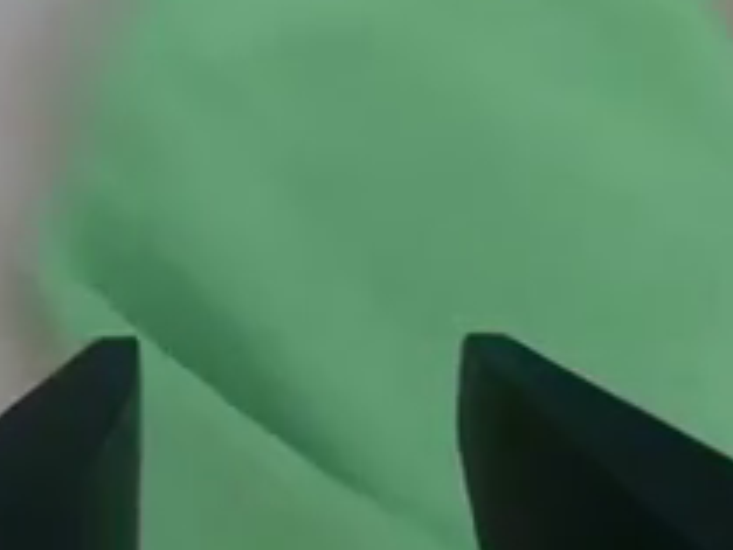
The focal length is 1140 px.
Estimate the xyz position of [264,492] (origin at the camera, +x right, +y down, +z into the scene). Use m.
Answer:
(-0.019, 0.039, 0.209)

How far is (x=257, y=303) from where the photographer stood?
0.216 m

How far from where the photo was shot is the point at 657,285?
26.6cm

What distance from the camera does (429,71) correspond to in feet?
0.821

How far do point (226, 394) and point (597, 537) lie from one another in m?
0.135

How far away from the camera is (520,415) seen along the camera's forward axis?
9.2cm

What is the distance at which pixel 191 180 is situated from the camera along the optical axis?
0.216 metres

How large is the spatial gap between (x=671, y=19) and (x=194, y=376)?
0.158 m

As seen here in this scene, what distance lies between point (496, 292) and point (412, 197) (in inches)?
1.05

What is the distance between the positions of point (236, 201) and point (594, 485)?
0.484ft

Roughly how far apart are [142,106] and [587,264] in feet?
0.343

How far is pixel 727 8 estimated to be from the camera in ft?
0.990

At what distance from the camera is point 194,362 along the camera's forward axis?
8.16 inches

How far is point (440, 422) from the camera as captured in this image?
0.753ft

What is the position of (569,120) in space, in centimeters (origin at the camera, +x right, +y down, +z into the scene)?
(4.5, -3.6, 26.6)

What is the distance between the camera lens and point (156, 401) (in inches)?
7.95

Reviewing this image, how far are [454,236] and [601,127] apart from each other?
0.171 ft

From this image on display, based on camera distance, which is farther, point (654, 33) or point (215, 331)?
point (654, 33)

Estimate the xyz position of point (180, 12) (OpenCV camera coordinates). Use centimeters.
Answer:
(-3.8, -5.3, 22.4)
